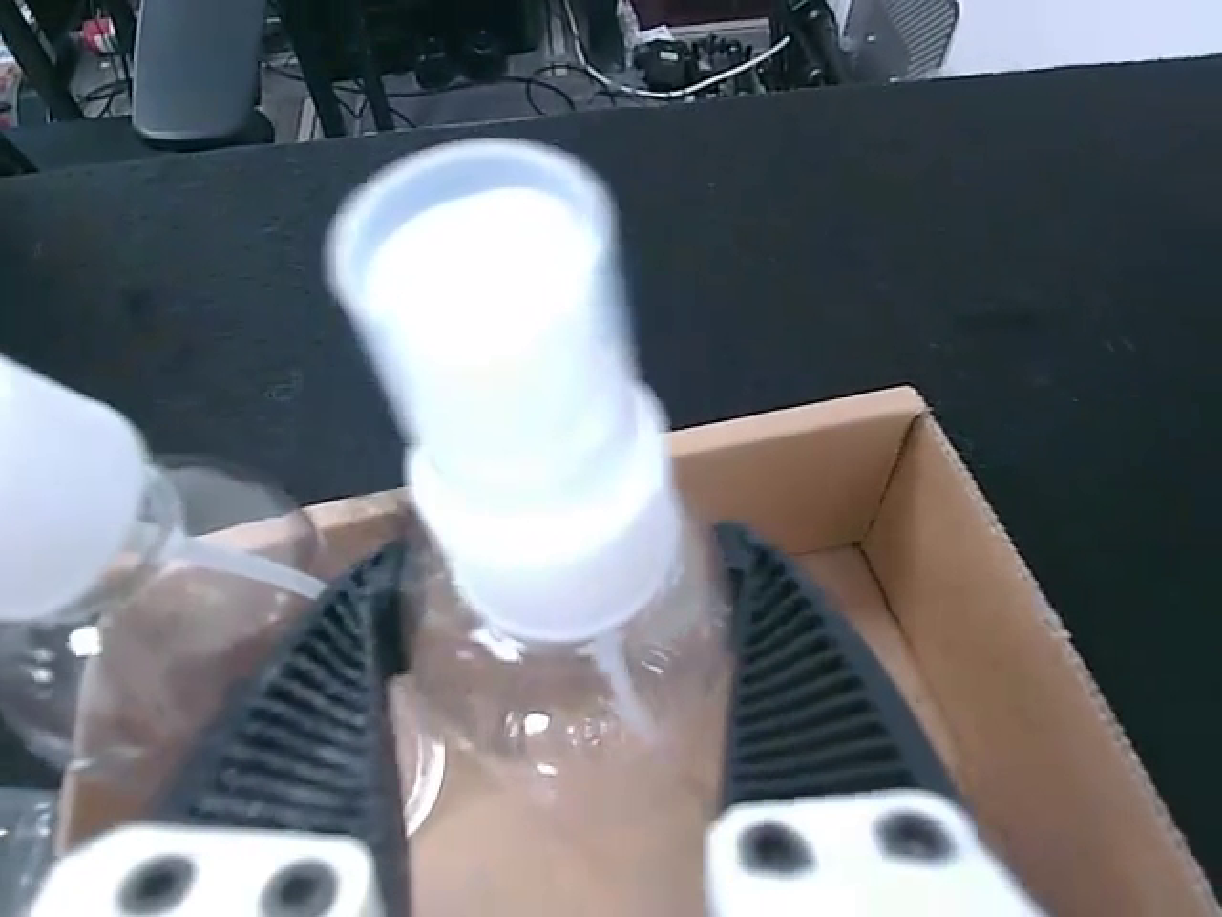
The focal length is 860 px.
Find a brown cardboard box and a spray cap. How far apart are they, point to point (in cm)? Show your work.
Brown cardboard box: pixel (850, 482), depth ≈ 17.3 cm
Spray cap: pixel (69, 449), depth ≈ 7.8 cm
Offset in the image plane ≈ 9.8 cm
Depth offset = 17.3 - 7.8 = 9.5 cm
Total distance = √(offset in the image plane² + depth offset²) = √(9.8² + 9.5²) = 13.6 cm
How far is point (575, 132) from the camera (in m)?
0.272
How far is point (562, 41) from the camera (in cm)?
162.3
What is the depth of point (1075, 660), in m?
0.131
